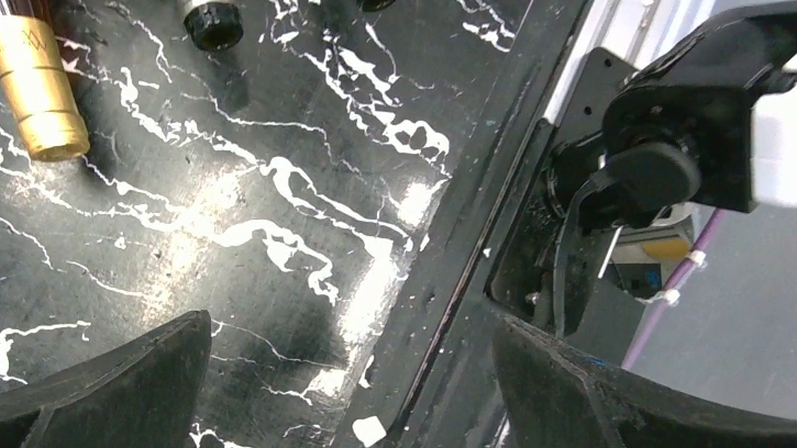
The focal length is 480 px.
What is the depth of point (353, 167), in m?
0.30
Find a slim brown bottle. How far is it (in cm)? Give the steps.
Location: (24, 74)
Edges: (2, 86), (61, 62)
Size in pixels = √((61 − 2)² + (86 − 62)²) = 64 px
True size ≈ 2.8 cm
Depth = focal length × true size / size in pixels = 480 × 2.8 / 64 = 21.0 cm
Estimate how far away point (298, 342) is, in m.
0.29
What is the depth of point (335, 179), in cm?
29.9
